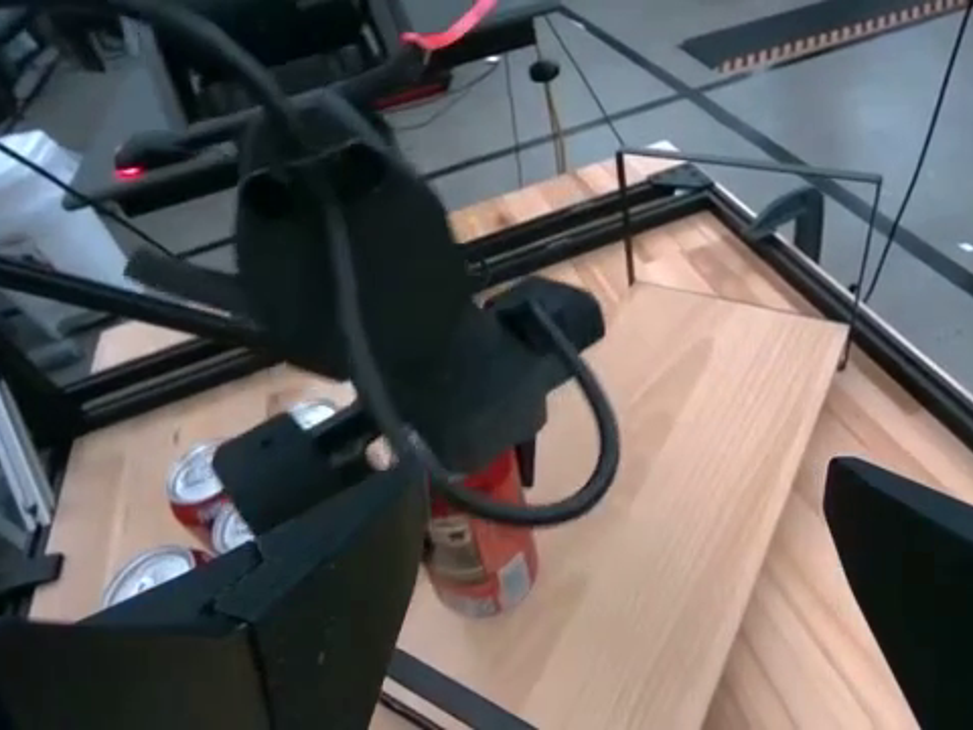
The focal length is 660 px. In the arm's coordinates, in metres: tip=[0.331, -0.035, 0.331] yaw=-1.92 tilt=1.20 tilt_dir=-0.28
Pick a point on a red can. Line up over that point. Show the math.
Red can: pixel (481, 546)
Where the gripper would land: below the picture
Offset right in the picture ≈ -0.092 m
Offset up in the picture ≈ 0.121 m
Picture right, in the arm's axes = (cos(yaw), sin(yaw)) = (cos(-1.92), sin(-1.92)) = (-0.342, -0.940)
Picture up, in the arm's axes = (-sin(yaw), cos(yaw)) = (0.940, -0.342)
Move = offset right * picture right + offset up * picture up = -0.092 * (-0.342, -0.940) + 0.121 * (0.940, -0.342) = (0.145, 0.045) m
Goal = tip + move = (0.331, -0.035) + (0.145, 0.045) = (0.476, 0.010) m
Length of the move = sqrt(0.145^2 + 0.045^2) = 0.152 m
Already lined up (within 0.02 m)? 0.152 >= 0.02, so no
